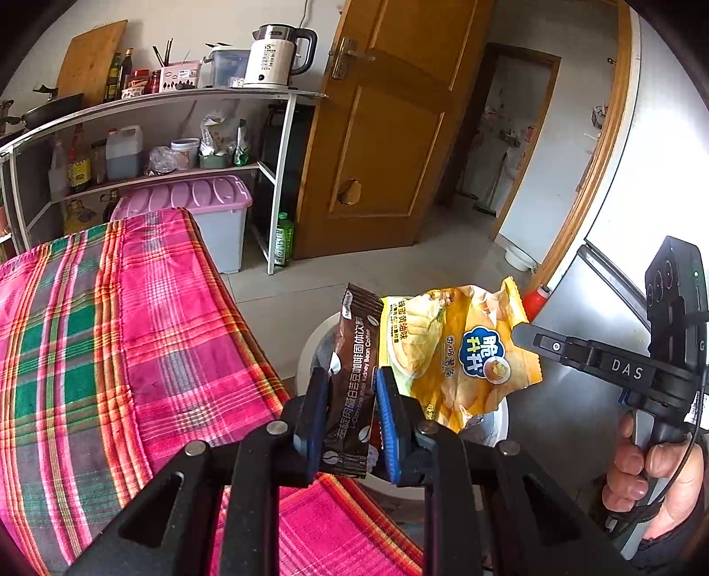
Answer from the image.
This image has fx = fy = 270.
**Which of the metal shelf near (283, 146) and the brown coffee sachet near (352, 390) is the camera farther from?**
Looks like the metal shelf.

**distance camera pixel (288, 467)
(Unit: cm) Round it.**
Looks like 7 centimeters.

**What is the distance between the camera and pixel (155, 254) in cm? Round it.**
Its depth is about 26 centimeters.

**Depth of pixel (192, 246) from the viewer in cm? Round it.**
Somewhere near 29 centimeters.

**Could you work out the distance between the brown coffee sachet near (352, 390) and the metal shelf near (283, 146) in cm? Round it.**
About 88 centimeters apart.

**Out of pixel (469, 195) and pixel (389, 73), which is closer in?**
That's pixel (389, 73).

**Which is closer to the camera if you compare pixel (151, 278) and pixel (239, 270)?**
The nearer one is pixel (151, 278).

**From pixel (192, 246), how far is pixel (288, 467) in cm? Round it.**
roughly 31 centimeters

